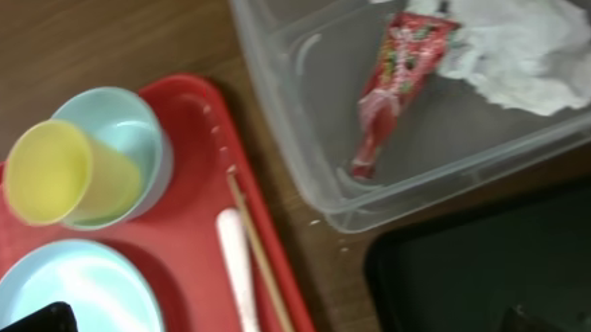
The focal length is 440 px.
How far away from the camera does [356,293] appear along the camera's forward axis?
1.104 feet

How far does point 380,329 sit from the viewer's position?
327 mm

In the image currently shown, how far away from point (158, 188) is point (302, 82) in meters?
0.150

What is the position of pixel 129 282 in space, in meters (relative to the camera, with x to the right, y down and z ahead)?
(-0.141, 0.099, 0.366)

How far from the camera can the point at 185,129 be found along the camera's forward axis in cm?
39.3

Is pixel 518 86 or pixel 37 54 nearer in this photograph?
pixel 518 86

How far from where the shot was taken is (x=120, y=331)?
0.364 meters

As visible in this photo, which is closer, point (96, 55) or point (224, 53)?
point (224, 53)

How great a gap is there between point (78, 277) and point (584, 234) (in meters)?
0.405

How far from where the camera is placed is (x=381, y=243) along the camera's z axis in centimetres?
33.6

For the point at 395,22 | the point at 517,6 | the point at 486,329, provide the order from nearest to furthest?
the point at 517,6, the point at 486,329, the point at 395,22

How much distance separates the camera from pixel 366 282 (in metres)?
0.329

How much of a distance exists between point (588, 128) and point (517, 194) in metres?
0.084

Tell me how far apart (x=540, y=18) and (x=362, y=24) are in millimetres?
139

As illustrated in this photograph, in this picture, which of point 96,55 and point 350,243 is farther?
point 96,55

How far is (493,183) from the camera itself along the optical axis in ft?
1.083

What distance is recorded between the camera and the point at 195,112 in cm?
39.4

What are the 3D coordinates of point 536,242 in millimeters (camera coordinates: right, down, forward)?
(173, 55, 315)

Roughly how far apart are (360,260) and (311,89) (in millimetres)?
147

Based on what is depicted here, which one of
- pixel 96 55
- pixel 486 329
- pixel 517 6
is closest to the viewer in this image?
pixel 517 6

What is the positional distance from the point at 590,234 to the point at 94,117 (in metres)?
0.405

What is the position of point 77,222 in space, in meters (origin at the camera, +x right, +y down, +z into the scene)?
(-0.168, 0.044, 0.332)

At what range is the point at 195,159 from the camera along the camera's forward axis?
0.384 m
